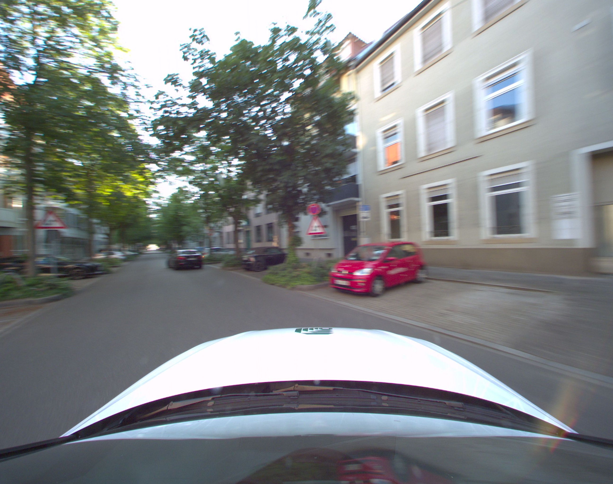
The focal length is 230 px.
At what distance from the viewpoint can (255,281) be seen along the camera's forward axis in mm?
10029

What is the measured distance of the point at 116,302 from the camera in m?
7.01

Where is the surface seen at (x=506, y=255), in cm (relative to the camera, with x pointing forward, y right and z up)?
(844, 719, -53)

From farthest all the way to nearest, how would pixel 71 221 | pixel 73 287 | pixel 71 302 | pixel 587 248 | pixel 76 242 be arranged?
pixel 76 242 → pixel 71 221 → pixel 73 287 → pixel 71 302 → pixel 587 248

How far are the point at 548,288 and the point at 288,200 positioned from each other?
8.15 metres

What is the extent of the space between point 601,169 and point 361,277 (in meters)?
8.18

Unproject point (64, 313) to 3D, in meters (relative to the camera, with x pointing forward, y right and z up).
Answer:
(6.06, -6.50, -1.88)

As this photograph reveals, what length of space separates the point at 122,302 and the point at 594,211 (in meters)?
14.8

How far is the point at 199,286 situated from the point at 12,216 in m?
18.5

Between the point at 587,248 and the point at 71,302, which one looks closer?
the point at 587,248

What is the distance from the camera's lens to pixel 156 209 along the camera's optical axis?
1369 inches

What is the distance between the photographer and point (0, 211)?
1541 centimetres

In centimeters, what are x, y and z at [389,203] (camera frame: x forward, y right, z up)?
(1268, 437, 205)

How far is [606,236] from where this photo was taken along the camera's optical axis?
6.95 metres

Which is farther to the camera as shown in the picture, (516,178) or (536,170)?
(516,178)

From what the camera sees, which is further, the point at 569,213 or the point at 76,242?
the point at 76,242

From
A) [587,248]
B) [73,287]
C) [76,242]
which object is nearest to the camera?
[587,248]

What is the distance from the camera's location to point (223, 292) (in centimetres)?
774

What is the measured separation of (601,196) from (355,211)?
33.5 feet

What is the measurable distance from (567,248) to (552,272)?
0.85 meters

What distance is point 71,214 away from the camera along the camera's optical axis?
2854 cm

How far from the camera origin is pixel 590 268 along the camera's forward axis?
277 inches

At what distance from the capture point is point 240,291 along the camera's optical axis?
307 inches
